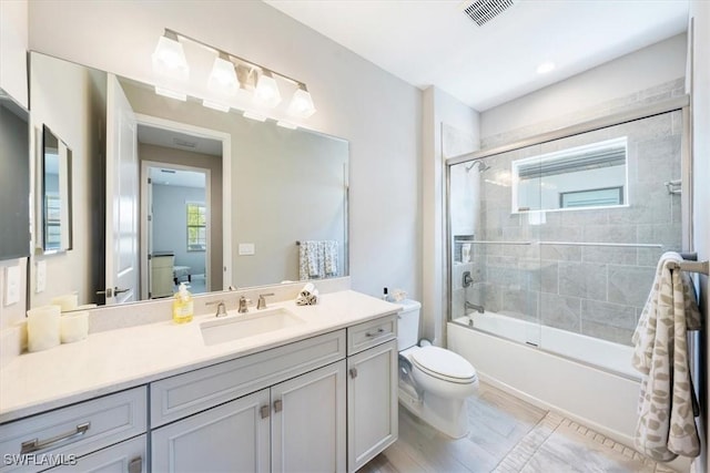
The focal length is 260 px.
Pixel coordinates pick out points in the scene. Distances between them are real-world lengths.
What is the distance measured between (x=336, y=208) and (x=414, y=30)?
1.32 meters

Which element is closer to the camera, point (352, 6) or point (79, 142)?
point (79, 142)

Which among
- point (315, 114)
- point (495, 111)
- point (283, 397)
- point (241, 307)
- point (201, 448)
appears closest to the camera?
point (201, 448)

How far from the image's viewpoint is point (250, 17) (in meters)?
1.53

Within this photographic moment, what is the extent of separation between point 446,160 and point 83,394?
8.92 feet

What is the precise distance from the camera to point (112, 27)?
46.3 inches

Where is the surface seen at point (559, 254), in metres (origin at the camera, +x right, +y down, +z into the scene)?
(1.93, 0.17, 2.50)

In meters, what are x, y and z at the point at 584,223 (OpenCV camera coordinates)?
(2.08, -0.12, 2.40)

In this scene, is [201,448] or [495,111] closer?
[201,448]

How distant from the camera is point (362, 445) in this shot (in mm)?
1346

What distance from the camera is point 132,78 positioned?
122 cm

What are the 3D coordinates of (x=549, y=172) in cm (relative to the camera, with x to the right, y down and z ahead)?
(189, -62, 256)

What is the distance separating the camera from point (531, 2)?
1.58 meters

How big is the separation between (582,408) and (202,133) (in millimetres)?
2959

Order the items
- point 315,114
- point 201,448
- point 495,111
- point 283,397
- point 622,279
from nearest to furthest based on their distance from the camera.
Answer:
point 201,448 < point 283,397 < point 315,114 < point 622,279 < point 495,111

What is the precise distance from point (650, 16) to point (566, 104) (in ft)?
2.44

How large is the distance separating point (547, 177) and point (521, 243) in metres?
0.67

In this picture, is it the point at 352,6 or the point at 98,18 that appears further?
the point at 352,6

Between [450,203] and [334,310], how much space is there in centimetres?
174

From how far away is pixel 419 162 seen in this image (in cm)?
250

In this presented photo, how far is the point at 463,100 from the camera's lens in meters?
2.73

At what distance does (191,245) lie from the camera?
1380 millimetres

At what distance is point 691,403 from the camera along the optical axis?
0.82 meters
